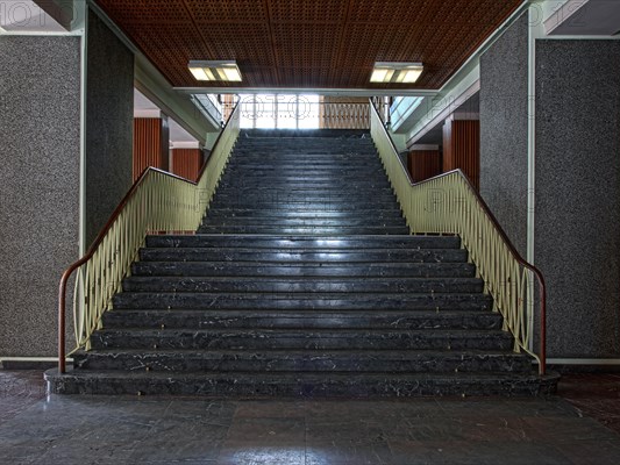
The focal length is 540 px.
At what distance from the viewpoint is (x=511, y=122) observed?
18.6 ft

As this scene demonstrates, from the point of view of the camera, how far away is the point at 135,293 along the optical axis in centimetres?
557

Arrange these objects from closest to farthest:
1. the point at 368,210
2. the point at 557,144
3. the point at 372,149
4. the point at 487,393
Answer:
the point at 487,393
the point at 557,144
the point at 368,210
the point at 372,149

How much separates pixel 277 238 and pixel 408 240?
1.57 meters

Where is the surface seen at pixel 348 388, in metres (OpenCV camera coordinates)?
(0.31, 1.27, 4.41)

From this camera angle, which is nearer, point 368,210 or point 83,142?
point 83,142

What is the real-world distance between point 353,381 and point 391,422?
2.11 feet

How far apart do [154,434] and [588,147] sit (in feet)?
15.2

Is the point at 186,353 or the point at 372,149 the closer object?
the point at 186,353

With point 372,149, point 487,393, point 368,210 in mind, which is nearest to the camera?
point 487,393

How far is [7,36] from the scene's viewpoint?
5186mm

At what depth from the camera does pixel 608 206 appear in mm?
5260

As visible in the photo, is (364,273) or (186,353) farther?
(364,273)

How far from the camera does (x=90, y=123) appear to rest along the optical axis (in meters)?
5.36

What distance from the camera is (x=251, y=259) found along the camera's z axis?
6.21 m

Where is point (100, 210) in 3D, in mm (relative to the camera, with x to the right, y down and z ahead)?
(-2179, -224, 5626)

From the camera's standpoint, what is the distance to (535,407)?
419 centimetres

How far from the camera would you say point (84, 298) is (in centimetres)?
489

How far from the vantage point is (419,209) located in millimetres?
7685

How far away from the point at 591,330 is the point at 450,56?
3712 millimetres

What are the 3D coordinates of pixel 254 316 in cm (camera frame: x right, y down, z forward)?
(-53, 80, 517)

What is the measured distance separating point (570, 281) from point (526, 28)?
99.4 inches

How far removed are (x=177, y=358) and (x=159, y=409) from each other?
682 millimetres
